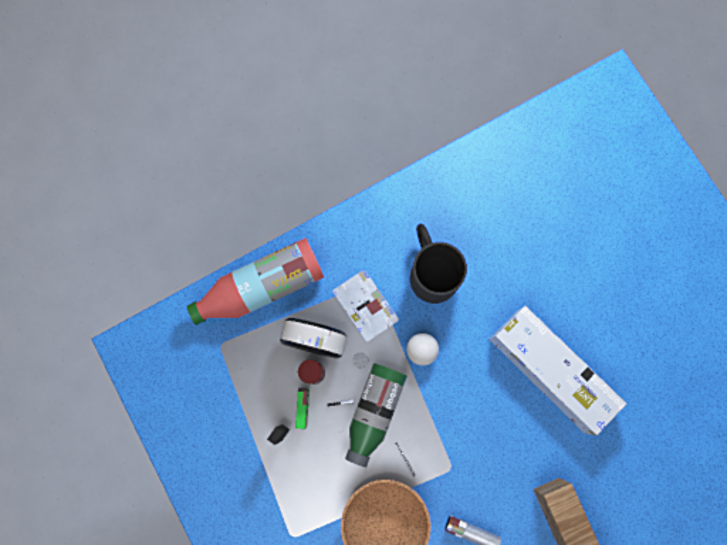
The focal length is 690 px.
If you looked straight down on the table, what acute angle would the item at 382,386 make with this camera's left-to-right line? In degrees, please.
69 deg.
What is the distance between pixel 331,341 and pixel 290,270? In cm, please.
11 cm.
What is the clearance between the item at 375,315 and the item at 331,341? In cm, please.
3 cm.
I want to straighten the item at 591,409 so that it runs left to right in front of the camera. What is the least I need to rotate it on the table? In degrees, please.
46 deg.
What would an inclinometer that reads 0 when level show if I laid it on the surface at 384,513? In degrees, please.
0 deg.
